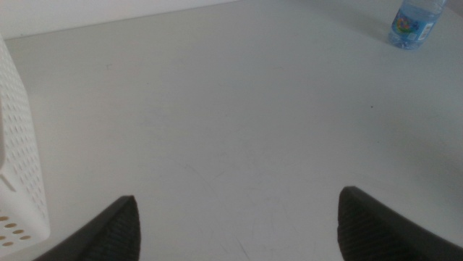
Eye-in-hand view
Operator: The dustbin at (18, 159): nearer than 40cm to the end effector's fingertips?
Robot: Yes
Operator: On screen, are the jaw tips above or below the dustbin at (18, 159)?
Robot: Below
